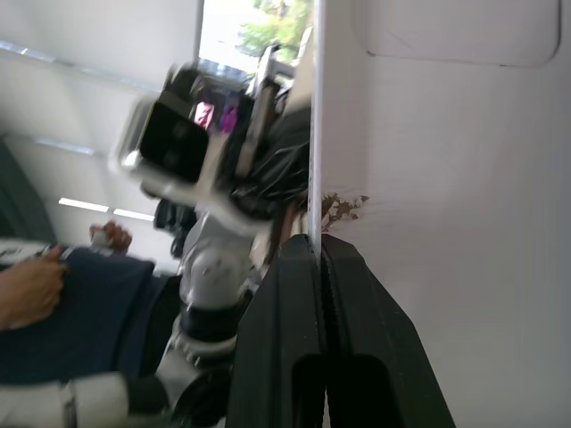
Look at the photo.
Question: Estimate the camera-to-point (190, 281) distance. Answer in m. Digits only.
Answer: 0.287

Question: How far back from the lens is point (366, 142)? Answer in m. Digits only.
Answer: 0.118

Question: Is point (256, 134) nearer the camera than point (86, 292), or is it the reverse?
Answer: point (256, 134)

